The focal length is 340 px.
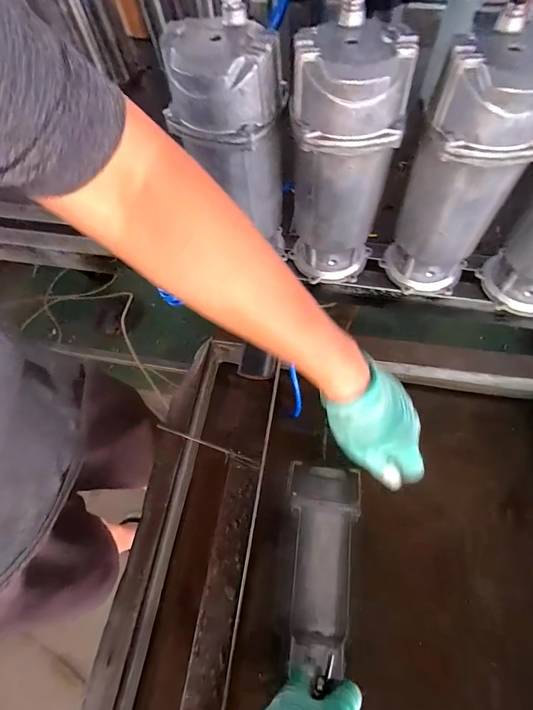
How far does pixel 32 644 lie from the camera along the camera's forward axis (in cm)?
103.4

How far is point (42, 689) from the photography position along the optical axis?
952mm

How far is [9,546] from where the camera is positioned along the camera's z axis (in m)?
0.37

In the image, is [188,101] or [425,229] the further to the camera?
[425,229]

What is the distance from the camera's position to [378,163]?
394 mm

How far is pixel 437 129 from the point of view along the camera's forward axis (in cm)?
38.0

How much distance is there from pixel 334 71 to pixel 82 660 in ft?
5.02

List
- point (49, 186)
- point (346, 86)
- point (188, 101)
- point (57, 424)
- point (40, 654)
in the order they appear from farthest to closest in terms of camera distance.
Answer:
point (40, 654) → point (57, 424) → point (188, 101) → point (346, 86) → point (49, 186)

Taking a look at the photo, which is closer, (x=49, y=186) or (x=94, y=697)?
(x=49, y=186)

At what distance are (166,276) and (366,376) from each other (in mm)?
196

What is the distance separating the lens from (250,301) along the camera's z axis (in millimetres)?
303

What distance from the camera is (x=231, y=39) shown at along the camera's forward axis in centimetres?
37.1

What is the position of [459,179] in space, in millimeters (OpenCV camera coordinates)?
(216, -195, 378)

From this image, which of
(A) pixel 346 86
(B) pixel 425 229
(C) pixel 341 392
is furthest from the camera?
(B) pixel 425 229

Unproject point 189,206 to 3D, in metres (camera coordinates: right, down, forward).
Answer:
(-0.056, -0.109, 0.260)

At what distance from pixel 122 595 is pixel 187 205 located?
1.428ft

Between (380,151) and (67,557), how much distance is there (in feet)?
2.23

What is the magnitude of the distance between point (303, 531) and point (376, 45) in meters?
0.60

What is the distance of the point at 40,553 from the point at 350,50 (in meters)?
0.67

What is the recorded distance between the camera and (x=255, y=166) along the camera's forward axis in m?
0.43

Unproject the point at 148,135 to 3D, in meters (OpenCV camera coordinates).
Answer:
(-0.079, -0.148, 0.243)

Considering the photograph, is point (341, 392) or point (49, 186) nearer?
point (49, 186)

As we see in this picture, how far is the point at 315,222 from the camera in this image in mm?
482
